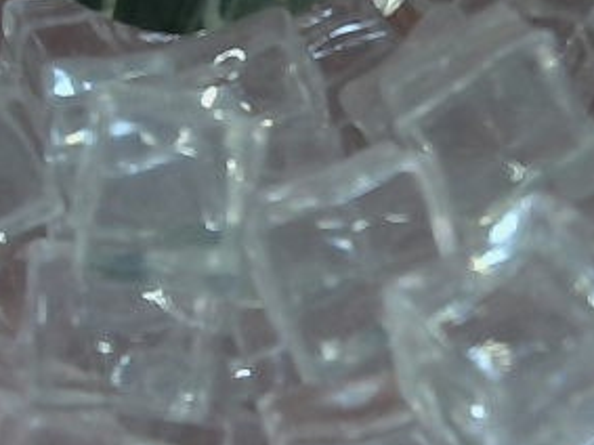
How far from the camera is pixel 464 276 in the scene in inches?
5.16

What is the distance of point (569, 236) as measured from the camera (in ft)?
0.423

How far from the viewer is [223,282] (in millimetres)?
144

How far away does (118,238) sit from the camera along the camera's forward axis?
148mm

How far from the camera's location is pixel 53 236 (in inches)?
6.07

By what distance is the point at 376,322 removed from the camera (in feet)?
0.442

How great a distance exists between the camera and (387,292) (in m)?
0.137

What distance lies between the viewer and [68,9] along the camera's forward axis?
17.0 centimetres
